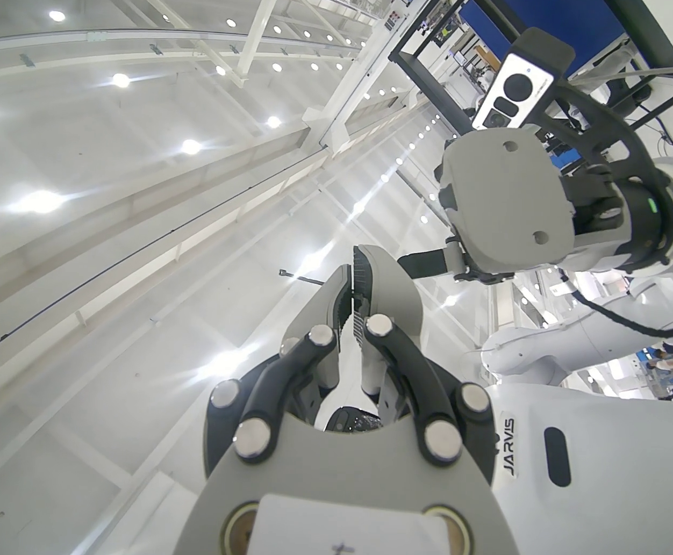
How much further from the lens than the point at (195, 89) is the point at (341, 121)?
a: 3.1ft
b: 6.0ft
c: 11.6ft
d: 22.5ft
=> a
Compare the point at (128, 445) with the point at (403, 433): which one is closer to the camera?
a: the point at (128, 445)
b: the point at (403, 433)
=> b
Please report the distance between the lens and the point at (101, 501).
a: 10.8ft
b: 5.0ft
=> a
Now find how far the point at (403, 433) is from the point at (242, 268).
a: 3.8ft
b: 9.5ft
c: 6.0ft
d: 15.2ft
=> d
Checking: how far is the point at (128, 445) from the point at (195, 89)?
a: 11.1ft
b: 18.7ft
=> b
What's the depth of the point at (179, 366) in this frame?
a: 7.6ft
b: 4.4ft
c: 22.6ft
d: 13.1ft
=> d
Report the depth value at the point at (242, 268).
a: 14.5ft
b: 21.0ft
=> a
